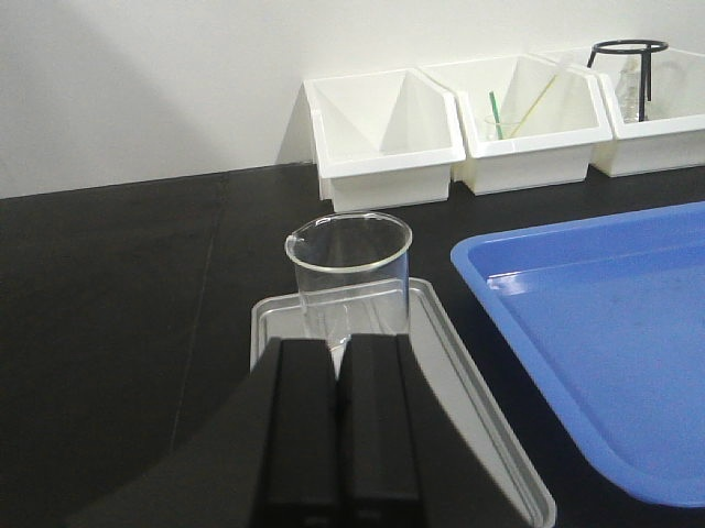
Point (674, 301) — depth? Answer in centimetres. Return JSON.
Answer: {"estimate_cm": 40.8}
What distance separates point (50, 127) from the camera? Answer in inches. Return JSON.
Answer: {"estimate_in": 28.9}
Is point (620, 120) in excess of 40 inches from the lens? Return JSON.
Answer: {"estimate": false}
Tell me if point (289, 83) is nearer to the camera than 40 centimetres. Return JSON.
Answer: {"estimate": false}
